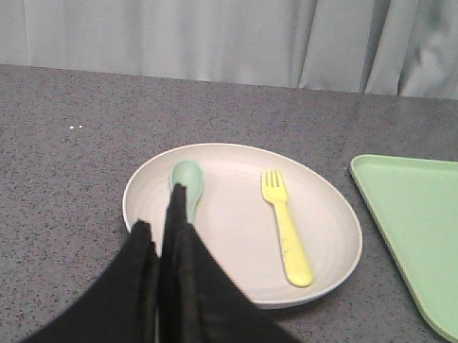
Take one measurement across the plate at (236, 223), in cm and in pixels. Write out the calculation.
True size ≈ 22.5 cm
Opposite edges: (144, 163), (350, 272)
Size in the image = √((350 - 144)² + (272 - 163)²) = 233 px
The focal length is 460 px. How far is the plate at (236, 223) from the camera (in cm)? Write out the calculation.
Distance from the camera = focal length · true size / size in the image = 460 · 22.5 / 233 = 44.4 cm
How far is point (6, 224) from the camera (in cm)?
44.8
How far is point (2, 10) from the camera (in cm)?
71.1
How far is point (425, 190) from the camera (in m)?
0.545
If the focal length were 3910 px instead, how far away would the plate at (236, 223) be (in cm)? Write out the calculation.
Distance from the camera = focal length · true size / size in the image = 3910 · 22.5 / 233 = 377.6 cm
